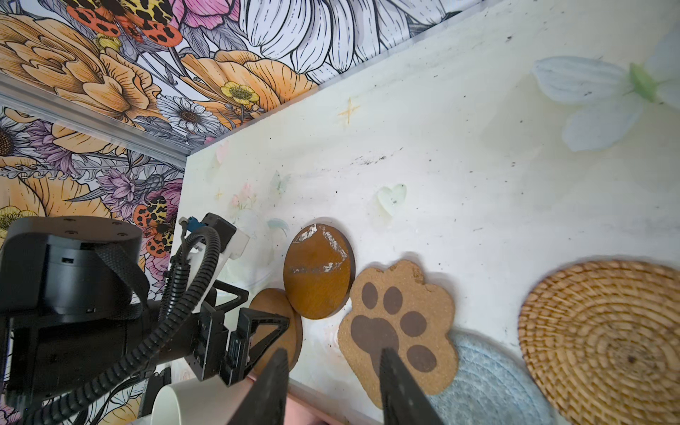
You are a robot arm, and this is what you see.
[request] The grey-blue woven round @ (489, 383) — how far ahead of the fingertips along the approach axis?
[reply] Roughly 0.049 metres
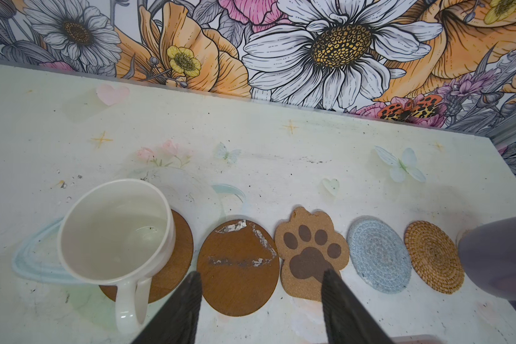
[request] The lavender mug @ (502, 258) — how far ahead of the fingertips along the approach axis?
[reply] Roughly 0.106 metres
